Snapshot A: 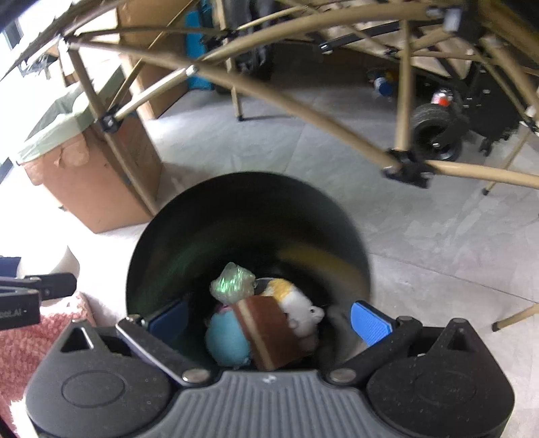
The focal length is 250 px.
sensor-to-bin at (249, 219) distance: 310 mm.
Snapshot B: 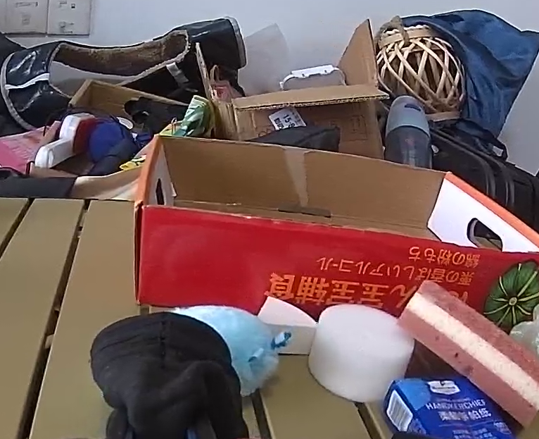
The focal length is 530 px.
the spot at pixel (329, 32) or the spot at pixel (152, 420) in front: The spot at pixel (152, 420).
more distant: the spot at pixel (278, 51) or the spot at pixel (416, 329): The spot at pixel (278, 51).
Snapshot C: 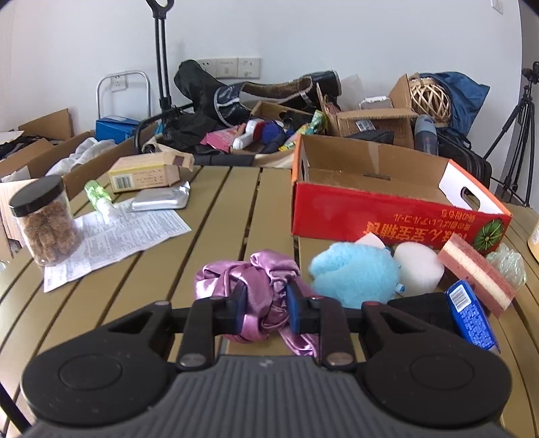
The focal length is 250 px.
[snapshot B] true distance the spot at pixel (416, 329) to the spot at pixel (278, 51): 767 mm.
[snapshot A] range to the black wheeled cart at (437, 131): 537 mm.
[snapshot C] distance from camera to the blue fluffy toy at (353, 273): 200 mm.
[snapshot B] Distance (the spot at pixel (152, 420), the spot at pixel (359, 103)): 691 mm.
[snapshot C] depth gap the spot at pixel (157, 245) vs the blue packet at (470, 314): 132 mm.
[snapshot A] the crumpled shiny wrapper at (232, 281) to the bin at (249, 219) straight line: 98 mm.
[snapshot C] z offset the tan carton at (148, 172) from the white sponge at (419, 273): 175 mm.
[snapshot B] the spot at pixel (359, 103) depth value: 754 mm.
